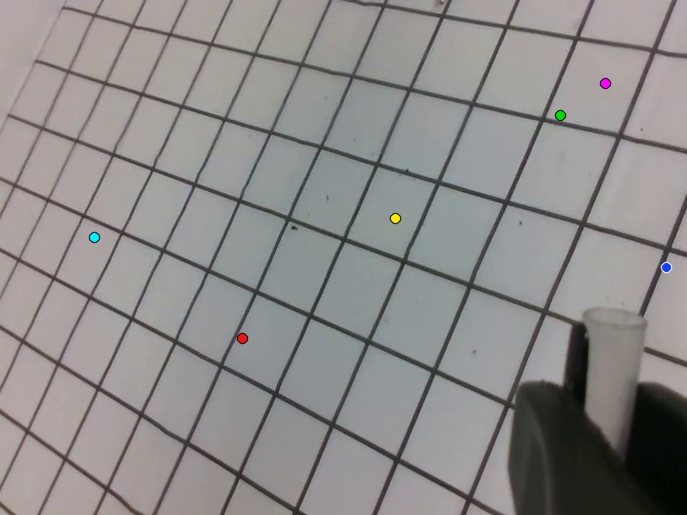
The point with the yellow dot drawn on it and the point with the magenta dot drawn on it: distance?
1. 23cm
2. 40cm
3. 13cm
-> 3.
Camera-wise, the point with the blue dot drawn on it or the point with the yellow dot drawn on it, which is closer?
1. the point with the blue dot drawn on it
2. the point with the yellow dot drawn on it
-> 1.
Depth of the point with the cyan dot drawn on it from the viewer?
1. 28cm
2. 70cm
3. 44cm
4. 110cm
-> 3.
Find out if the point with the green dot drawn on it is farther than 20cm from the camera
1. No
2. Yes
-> 2.
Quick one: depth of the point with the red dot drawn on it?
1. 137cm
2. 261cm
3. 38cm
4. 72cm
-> 3.
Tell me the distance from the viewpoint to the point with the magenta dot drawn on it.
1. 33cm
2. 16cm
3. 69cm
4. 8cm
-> 1.
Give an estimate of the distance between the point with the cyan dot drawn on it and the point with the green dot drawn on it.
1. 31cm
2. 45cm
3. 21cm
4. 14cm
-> 1.
